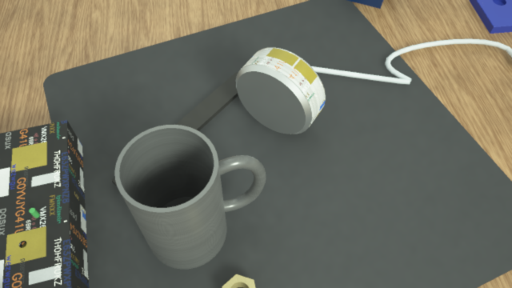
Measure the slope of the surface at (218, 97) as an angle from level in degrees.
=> 0
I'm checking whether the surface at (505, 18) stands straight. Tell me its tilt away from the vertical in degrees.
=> 90
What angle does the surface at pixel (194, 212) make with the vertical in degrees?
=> 0
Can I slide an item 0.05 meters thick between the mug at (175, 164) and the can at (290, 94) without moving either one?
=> Yes.
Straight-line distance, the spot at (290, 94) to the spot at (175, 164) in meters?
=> 0.12
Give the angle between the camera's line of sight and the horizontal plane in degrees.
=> 55
